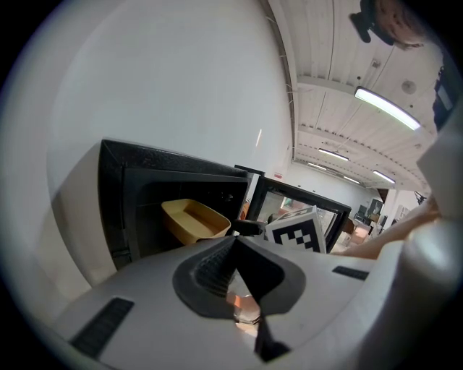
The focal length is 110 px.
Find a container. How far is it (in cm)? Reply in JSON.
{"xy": [194, 219], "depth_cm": 29.3}
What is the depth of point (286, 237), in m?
0.116
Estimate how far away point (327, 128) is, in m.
2.423
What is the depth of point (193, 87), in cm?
39.3
